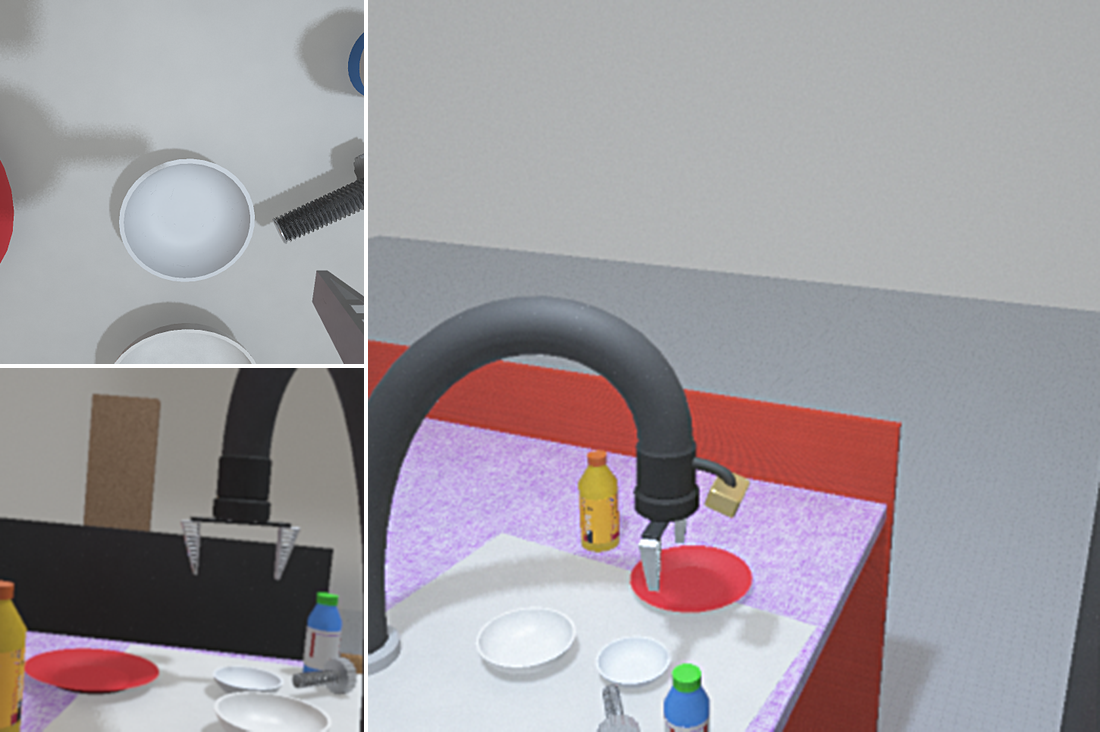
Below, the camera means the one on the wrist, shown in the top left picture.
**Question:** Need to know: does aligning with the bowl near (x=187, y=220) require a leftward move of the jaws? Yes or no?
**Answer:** no

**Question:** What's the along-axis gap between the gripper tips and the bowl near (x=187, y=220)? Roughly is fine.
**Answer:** about 0.14 m

